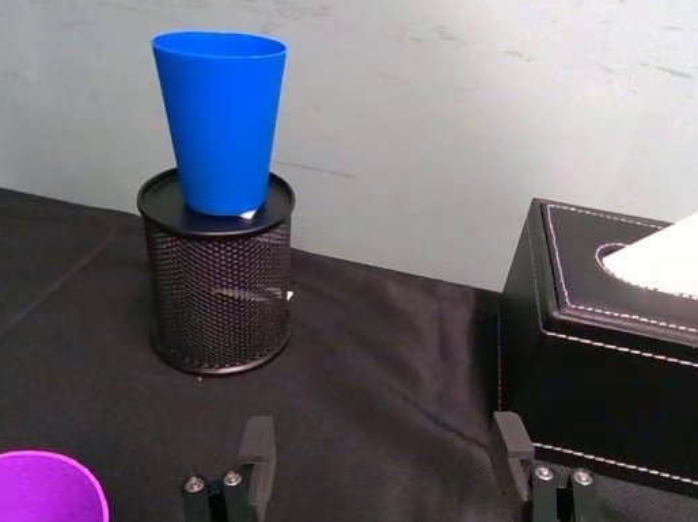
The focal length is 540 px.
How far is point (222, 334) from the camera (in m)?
0.294
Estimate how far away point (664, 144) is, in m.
0.563
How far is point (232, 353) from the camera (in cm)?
30.4
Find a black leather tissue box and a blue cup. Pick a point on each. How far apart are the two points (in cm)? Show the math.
Black leather tissue box: at (644, 353), depth ~ 23.2 cm
Blue cup: at (222, 121), depth ~ 23.9 cm
Offset across the image ~ 21.2 cm
Depth offset = 23.9 - 23.2 = 0.7 cm
Straight-line distance = sqrt(offset across the image**2 + depth offset**2) = sqrt(21.2**2 + 0.7**2) = 21.2 cm
